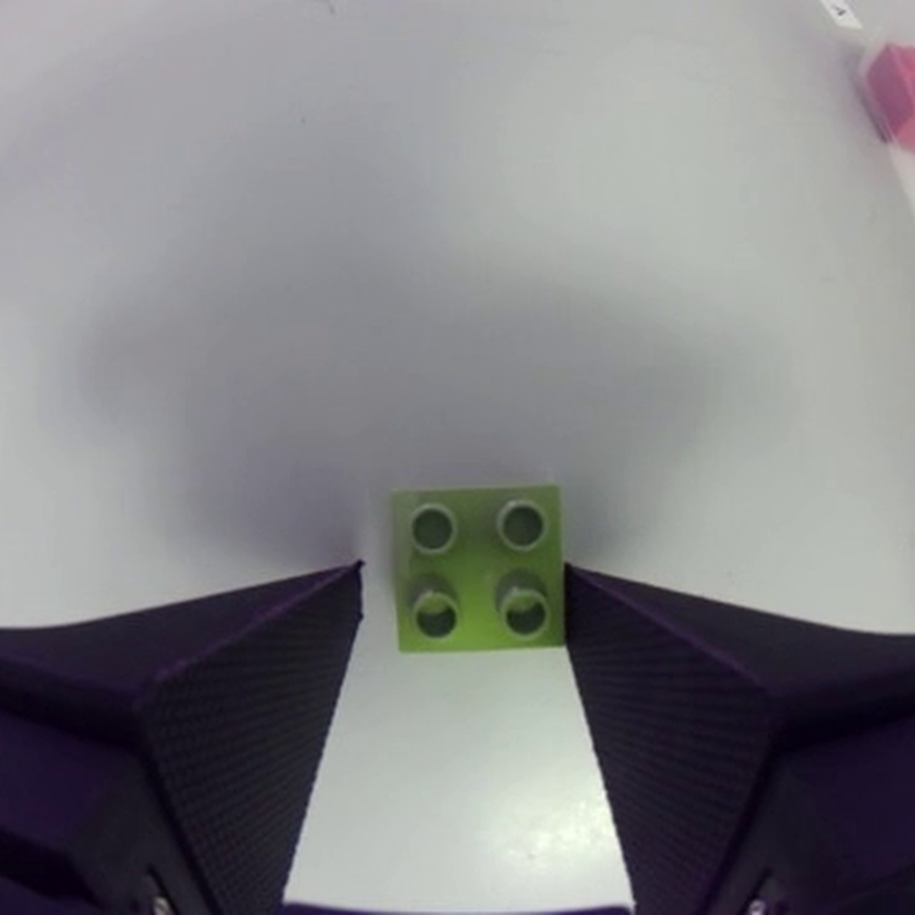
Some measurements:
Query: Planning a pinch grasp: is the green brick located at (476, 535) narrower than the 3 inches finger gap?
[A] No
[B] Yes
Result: B
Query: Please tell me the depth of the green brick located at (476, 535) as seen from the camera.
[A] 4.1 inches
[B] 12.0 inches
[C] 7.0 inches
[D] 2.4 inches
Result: A
